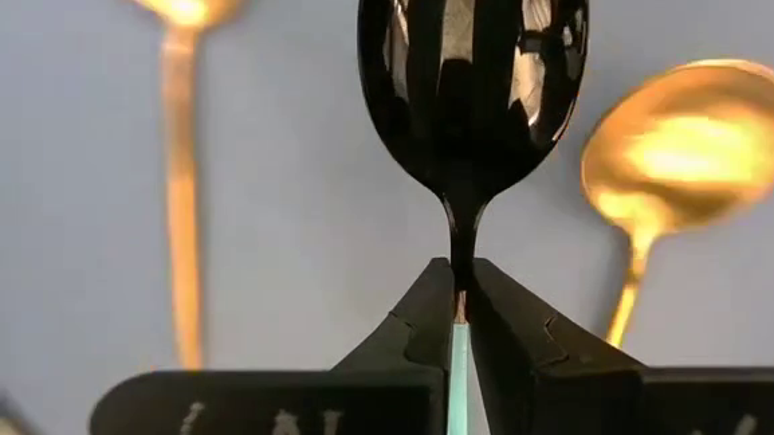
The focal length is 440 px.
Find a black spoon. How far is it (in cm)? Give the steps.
Location: (472, 77)
Endpoints: (376, 130), (564, 130)
Apparent size = 564 - 376 = 188 px
Physical size ≈ 4.0 cm
Distance = focal length · physical size / apparent size = 440 · 4.0 / 188 = 9.4 cm
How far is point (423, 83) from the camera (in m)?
0.089
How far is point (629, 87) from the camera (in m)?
0.124
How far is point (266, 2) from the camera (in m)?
0.139
